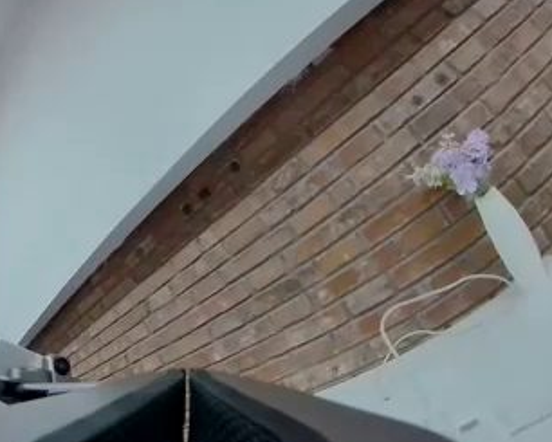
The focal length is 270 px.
Q1. Given pixel (31, 181) and pixel (354, 266), return the one farther from the camera.
A1. pixel (31, 181)

Q2. Report the depth value at pixel (197, 320). Use cm. No need to be exact.
A2. 78

Q3. Estimate the camera's range to pixel (17, 60). Use cm. No need to be exact.
A3. 96

Q4. Tell me the distance from the viewpoint to pixel (49, 316). Use cm. No need to be exact.
A4. 91

Q5. Camera-to-pixel (130, 350) range in cm? No need to be exact.
A5. 86

